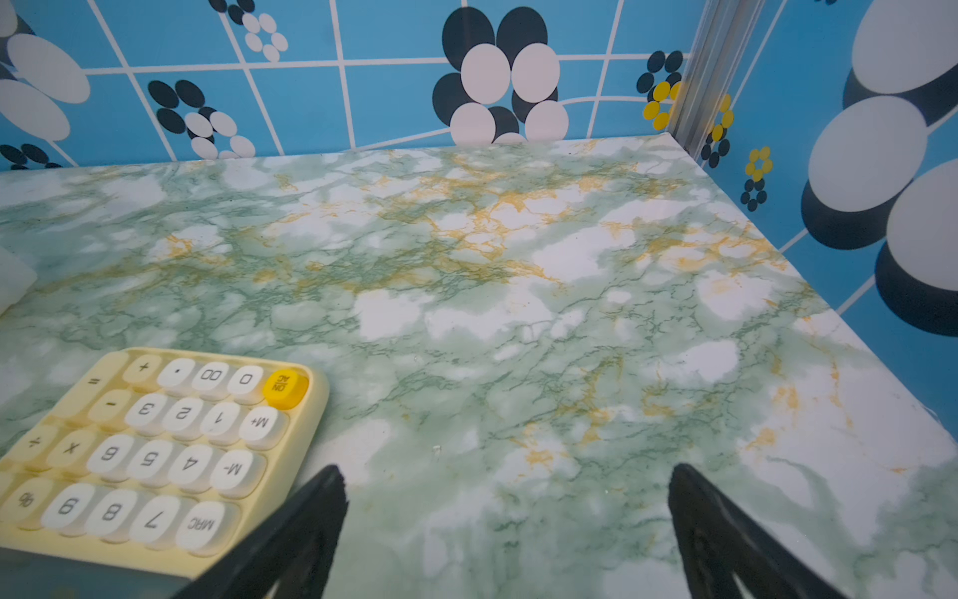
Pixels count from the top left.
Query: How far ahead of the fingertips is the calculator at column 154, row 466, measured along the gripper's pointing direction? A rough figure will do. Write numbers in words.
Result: Thirty-five millimetres.
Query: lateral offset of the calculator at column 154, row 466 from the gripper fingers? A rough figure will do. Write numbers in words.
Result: Left one hundred forty-three millimetres.
